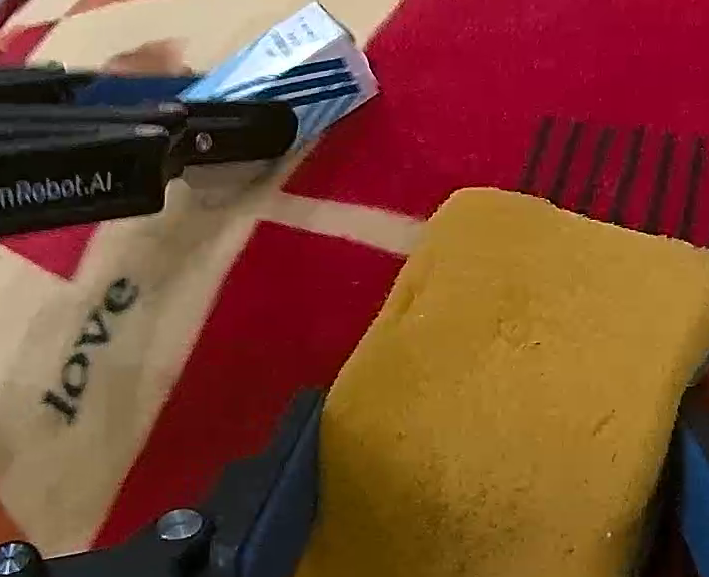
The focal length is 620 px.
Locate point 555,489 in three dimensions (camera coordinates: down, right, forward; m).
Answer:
(0.032, 0.030, 0.091)

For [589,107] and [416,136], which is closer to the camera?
[589,107]

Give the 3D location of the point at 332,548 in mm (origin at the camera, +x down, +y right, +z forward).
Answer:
(46, -5, 103)

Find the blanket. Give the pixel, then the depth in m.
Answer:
[680,53], 0.161 m

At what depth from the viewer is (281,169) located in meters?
0.203

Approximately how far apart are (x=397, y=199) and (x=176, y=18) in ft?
0.711

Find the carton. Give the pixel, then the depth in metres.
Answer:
(289, 72), 0.186 metres

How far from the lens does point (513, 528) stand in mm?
91

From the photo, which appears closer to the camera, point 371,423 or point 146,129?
point 371,423

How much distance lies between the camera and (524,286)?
0.355 feet

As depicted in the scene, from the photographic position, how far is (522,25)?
0.194 metres

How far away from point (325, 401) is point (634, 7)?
0.165 metres

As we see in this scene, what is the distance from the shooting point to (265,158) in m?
0.193

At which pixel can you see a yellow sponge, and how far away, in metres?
(508, 453), 0.096 metres

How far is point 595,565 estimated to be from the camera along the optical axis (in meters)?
0.085

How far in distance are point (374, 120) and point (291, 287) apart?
0.208 ft

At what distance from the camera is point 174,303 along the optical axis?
0.632 ft

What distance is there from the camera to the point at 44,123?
125mm

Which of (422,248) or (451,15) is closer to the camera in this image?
(422,248)

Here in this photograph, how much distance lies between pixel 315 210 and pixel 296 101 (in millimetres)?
37
